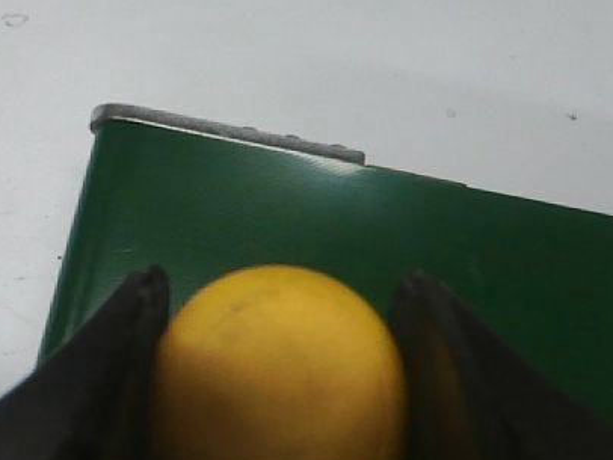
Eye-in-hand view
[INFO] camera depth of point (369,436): 107 millimeters
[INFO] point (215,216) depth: 208 millimeters
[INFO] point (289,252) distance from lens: 209 millimeters
